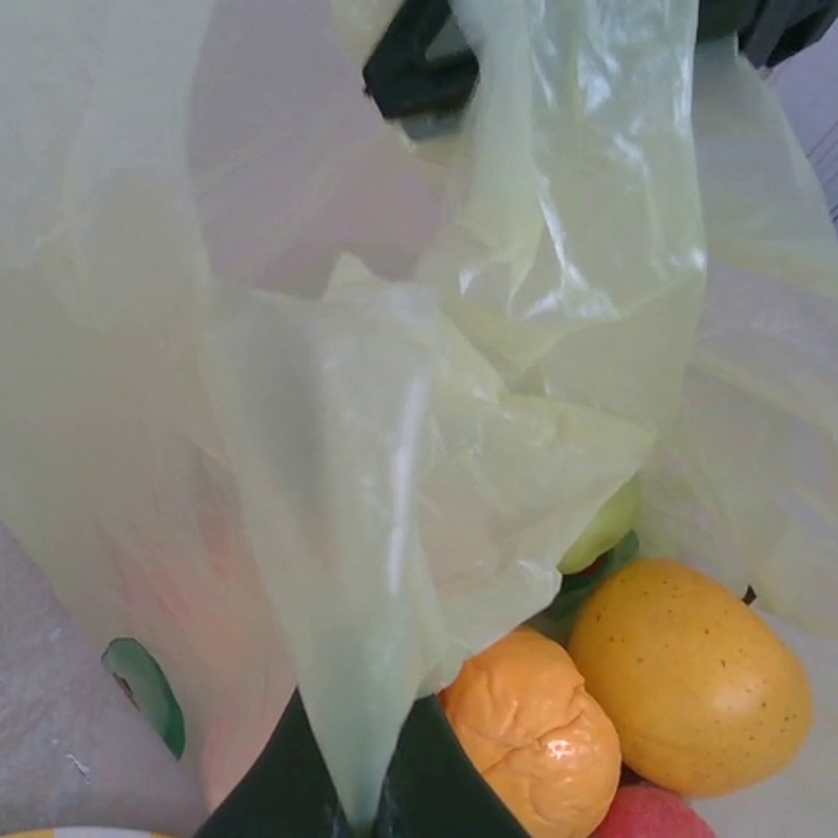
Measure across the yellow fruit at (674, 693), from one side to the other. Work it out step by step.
True span ≈ 6.4 cm
Opposite edges: (622, 746), (755, 612)
Apparent span = √((755 − 622)² + (746 − 612)²) = 189 px
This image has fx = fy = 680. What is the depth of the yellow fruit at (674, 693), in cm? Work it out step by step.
Distance = focal length × true span / apparent span = 680 × 6.4 / 189 = 23.0 cm
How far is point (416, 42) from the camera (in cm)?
15.4
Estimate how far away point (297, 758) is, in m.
0.062
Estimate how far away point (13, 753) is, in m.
0.228
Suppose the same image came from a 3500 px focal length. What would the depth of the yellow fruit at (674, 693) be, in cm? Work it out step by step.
Distance = focal length × true span / apparent span = 3500 × 6.4 / 189 = 118.5 cm
